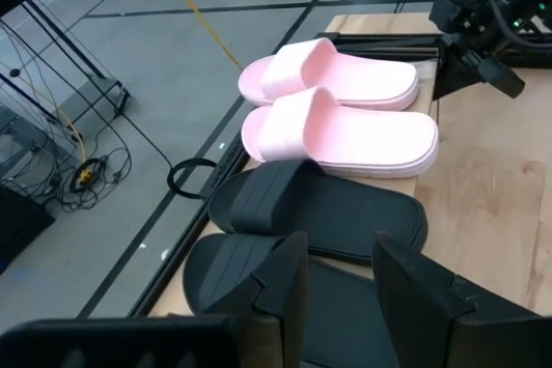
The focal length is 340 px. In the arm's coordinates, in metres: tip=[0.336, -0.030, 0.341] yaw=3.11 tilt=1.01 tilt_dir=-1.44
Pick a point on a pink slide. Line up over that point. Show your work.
Pink slide: pixel (365, 143)
Spot straight below the gripper: (379, 348)
Offset right in the image ≈ 0.009 m (as if seen from straight overhead; perspective puts the point's pixel left of the landing spot)
Offset up in the image ≈ 0.212 m
Image right, in the arm's axes = (cos(yaw), sin(yaw)) = (cos(3.11), sin(3.11)) = (-1.000, 0.032)
Image up, in the arm's axes = (-sin(yaw), cos(yaw)) = (-0.032, -1.000)
Move = offset right × image right + offset up × image up = 0.009 × (-1.000, 0.032) + 0.212 × (-0.032, -1.000) = (-0.016, -0.212) m
New position = tip + move = (0.336, -0.030) + (-0.016, -0.212) = (0.320, -0.242) m
Distance to move = √((-0.016)² + (-0.212)²) = 0.213 m
Lined up already (within 0.02 m)? 0.213 ≥ 0.02, so no
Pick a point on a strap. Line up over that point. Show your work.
Strap: pixel (259, 206)
Spot straight below the gripper: (379, 348)
Offset right in the image ≈ -0.097 m
Offset up in the image ≈ 0.126 m
Image right, in the arm's axes = (cos(yaw), sin(yaw)) = (cos(3.11), sin(3.11)) = (-1.000, 0.032)
Image up, in the arm's axes = (-sin(yaw), cos(yaw)) = (-0.032, -1.000)
Move = offset right × image right + offset up × image up = -0.097 × (-1.000, 0.032) + 0.126 × (-0.032, -1.000) = (0.093, -0.129) m
New position = tip + move = (0.336, -0.030) + (0.093, -0.129) = (0.429, -0.159) m
Distance to move = √(0.093² + (-0.129)²) = 0.159 m
Lined up already (within 0.02 m)? 0.159 ≥ 0.02, so no
